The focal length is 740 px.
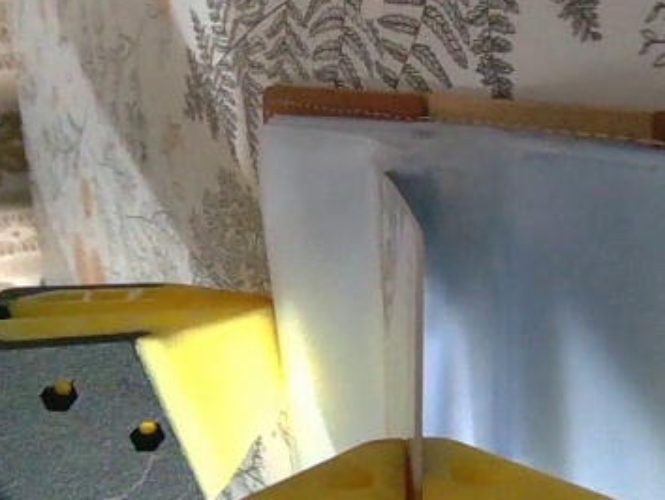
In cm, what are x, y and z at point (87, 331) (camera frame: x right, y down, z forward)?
(-4.7, 1.6, 14.8)

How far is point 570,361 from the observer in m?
0.095

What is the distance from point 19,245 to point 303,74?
510 mm

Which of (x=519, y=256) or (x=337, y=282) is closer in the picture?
(x=519, y=256)

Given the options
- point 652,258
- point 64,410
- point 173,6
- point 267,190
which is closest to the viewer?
point 652,258

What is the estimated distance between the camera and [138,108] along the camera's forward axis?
265 mm

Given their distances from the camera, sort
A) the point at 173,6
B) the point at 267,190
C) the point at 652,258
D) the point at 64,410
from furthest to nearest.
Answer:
the point at 173,6 > the point at 267,190 > the point at 64,410 > the point at 652,258

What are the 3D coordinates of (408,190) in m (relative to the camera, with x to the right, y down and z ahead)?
(0.012, -0.010, 0.119)

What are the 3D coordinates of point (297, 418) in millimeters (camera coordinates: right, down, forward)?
(-8, 38, 172)

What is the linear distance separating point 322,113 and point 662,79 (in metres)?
0.081

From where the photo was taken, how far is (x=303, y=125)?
14.6 cm

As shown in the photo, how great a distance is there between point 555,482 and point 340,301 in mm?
73

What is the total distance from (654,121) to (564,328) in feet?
0.096

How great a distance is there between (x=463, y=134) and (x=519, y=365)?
0.113ft

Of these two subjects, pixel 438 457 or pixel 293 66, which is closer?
pixel 438 457

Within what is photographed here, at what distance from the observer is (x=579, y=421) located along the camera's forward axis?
9.6 cm

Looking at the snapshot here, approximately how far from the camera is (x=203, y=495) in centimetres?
14.8

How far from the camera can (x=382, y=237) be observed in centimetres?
12.8

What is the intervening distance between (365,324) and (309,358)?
2.6 cm

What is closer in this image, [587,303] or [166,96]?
[587,303]

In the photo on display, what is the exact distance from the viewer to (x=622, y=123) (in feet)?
0.280

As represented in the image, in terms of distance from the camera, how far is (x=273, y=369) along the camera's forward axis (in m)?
0.168

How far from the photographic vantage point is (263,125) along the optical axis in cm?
16.0
